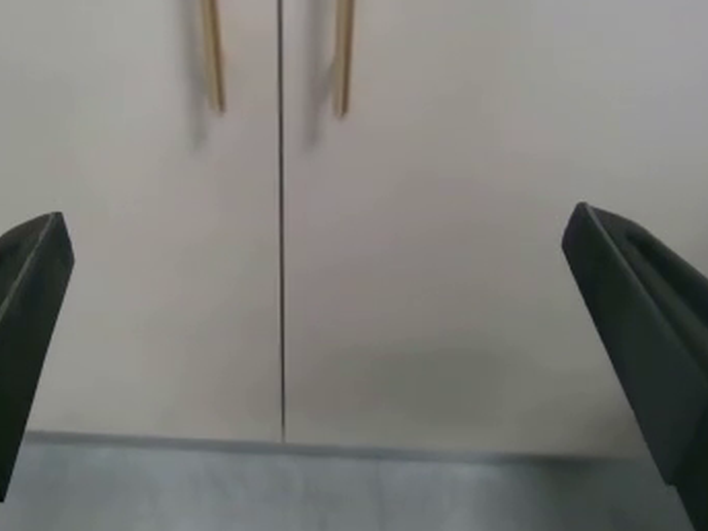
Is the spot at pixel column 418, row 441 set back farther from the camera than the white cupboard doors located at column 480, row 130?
Yes

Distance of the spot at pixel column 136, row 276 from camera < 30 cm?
No

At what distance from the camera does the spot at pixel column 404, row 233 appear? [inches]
19.8 in

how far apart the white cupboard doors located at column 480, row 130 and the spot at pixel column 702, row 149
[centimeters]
14.8 cm

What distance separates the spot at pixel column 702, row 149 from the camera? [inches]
18.3 in

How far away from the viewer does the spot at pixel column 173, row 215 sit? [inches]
18.9 in

